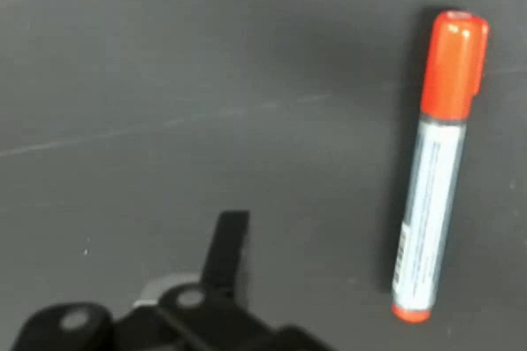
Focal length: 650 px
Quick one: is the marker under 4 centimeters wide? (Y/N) Y
